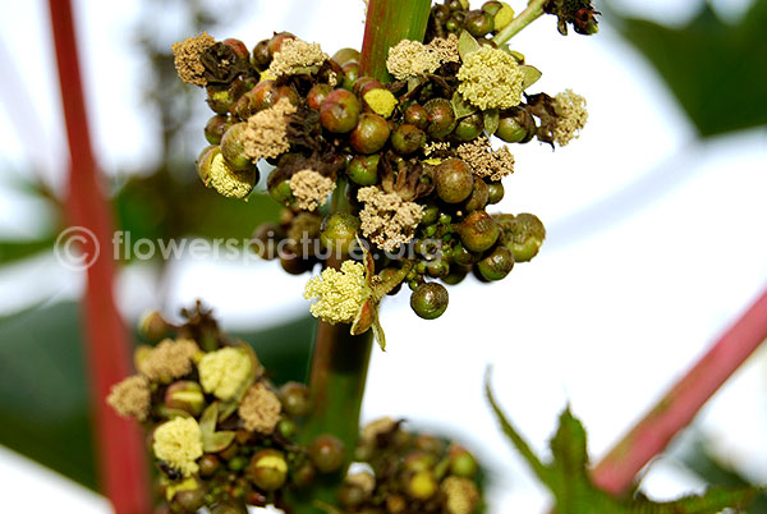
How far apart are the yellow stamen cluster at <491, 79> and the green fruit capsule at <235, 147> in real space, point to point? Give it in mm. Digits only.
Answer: 44
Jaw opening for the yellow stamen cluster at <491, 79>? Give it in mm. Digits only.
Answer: 11
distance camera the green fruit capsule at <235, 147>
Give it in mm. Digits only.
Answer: 215
